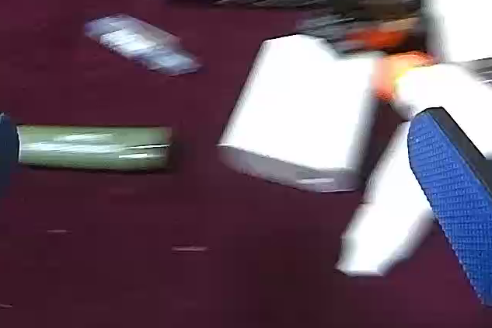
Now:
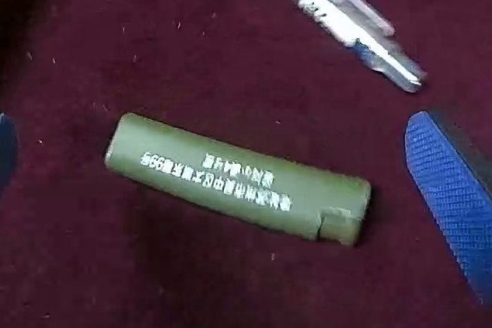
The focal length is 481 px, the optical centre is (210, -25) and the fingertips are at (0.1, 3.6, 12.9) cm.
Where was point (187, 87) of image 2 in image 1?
[56, 107]
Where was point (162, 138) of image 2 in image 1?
[45, 132]
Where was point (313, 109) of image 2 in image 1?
[129, 99]
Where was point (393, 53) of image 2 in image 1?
[179, 54]
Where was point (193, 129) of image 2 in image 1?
[65, 129]
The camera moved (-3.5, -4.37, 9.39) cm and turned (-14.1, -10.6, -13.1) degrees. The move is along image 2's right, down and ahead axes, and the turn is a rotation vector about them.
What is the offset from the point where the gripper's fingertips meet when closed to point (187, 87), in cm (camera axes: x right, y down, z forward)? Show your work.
Same point in image 1: (56, 107)
Lens distortion: large, but it has little effect on this depth
Corrected for the turn = (56, 107) rotated by (14.1, 10.6, 13.1) degrees = (141, -42)
Parallax in y = -42 − 87 = -129 px
Pixels from centre = -42 − (-25) = -17 px
Depth = (focal length × move down − pixels from centre × move ahead) / parallax = (481 × (-4.37) − (-17) × 9.39) / (-129) = (-2101.97 − (-159.63)) / (-129) = -1942.34 / (-129) = 15.1 cm
Right of the camera = (x − centre x) × depth / focal length = (187 − 210) × 15.1 / 481 = -0.7 cm
Down from the camera = (y − centre y) × depth / focal length = (87 − (-25)) × 15.1 / 481 = 3.5 cm
From the fingertips = (right, down, depth) − fingertips = (-0.7, 3.5, 15.1) − (0.1, 3.6, 12.9) = (-0.8, -0.1, 2.2) cm
Would the fingertips close on that exact spot? no
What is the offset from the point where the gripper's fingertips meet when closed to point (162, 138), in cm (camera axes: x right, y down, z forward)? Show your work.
Same point in image 1: (45, 132)
Lens distortion: large, but it has little effect on this depth
Corrected for the turn = (45, 132) rotated by (14.1, 10.6, 13.1) degrees = (128, -23)
Parallax in y = -23 − 138 = -161 px
Pixels from centre = -23 − (-25) = 2 px
Depth = (focal length × move down − pixels from centre × move ahead) / parallax = (481 × (-4.37) − 2 × 9.39) / (-161) = (-2101.97 − 18.78) / (-161) = -2120.75 / (-161) = 13.2 cm
Right of the camera ≈ -1.4 cm
Down from the camera ≈ 4.7 cm
From the fingertips = (right, down, depth) − fingertips = (-1.4, 4.7, 13.2) − (0.1, 3.6, 12.9) = (-1.5, 1.1, 0.3) cm
Would the fingertips close on that exact spot? maybe
